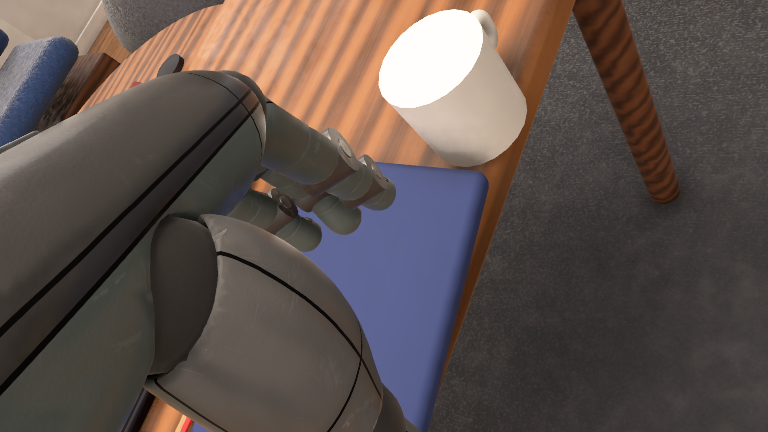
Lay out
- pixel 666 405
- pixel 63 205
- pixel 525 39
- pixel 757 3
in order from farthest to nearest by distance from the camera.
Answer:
pixel 757 3
pixel 666 405
pixel 525 39
pixel 63 205

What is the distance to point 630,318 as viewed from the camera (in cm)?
105.0

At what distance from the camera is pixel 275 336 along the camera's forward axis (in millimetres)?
89

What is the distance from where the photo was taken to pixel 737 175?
105.2 centimetres

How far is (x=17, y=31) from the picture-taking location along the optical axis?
3.34 meters

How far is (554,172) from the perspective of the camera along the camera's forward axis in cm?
127.8

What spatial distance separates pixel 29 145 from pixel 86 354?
39 mm

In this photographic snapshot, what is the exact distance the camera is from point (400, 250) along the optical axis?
422 mm

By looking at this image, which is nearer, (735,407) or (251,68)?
(251,68)

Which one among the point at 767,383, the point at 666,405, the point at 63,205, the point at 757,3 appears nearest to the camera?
the point at 63,205

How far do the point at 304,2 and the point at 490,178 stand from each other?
17.03 inches

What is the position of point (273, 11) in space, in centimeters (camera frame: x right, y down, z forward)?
(-15.8, -29.3, 77.4)

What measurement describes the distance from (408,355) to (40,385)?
0.34 metres

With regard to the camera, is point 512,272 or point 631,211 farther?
point 512,272

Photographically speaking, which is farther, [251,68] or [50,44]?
[50,44]

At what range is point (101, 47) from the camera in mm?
3596

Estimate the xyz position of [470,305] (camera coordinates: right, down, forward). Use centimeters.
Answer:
(20.1, 20.8, 125.2)

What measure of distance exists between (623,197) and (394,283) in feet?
2.98

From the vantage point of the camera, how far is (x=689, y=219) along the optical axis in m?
1.07

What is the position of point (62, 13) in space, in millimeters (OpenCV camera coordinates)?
(-2151, -1355, 3612)

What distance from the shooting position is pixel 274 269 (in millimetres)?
92

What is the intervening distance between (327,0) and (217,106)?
2.111 feet

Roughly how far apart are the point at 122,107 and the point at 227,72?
0.05m
